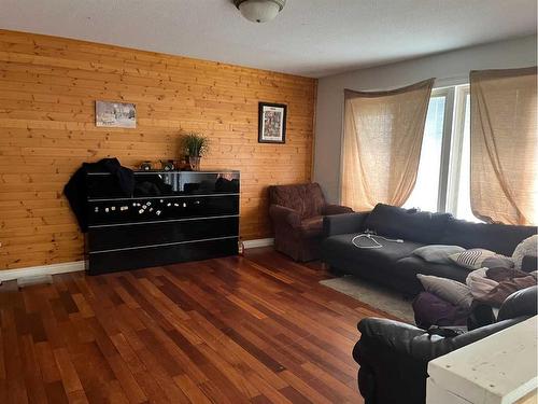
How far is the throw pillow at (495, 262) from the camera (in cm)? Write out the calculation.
Edge pixels: (482, 263), (514, 263)
Physical size ≈ 25.1 cm
Apparent size = 514 - 482 = 32 px
Focal length ≈ 390 px
Depth = focal length · physical size / apparent size = 390 · 25.1 / 32 = 305.9 cm
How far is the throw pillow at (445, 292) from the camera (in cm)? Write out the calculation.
Edge pixels: (417, 278), (473, 298)
Physical size ≈ 39.1 cm
Apparent size = √((473 - 417)² + (298 - 278)²) = 59 px
Depth = focal length · physical size / apparent size = 390 · 39.1 / 59 = 258.5 cm
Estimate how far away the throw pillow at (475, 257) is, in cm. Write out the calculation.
Edge pixels: (454, 262), (495, 253)
Physical size ≈ 34.8 cm
Apparent size = √((495 - 454)² + (262 - 253)²) = 42 px
Depth = focal length · physical size / apparent size = 390 · 34.8 / 42 = 323.1 cm
